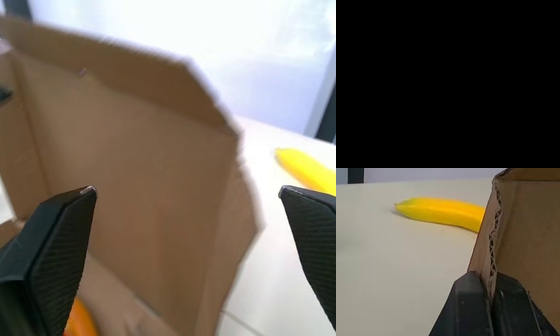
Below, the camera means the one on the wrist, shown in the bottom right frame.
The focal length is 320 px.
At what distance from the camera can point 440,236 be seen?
0.440m

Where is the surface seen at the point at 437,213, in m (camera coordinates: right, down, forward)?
(-0.015, -0.055, 0.459)

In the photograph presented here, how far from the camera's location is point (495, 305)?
7.2 cm

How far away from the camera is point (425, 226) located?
0.461 m

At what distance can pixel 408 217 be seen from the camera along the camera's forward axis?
46.9cm

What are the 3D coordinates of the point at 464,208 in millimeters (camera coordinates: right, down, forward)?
(25, -63, 464)

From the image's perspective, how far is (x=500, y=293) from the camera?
0.241 feet

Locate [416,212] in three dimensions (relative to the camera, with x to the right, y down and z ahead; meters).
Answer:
(-0.045, -0.057, 0.460)

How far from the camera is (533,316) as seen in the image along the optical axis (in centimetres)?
6.7

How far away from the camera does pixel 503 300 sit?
71 mm

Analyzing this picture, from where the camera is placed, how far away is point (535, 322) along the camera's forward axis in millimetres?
66

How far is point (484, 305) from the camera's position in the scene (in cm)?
6.9
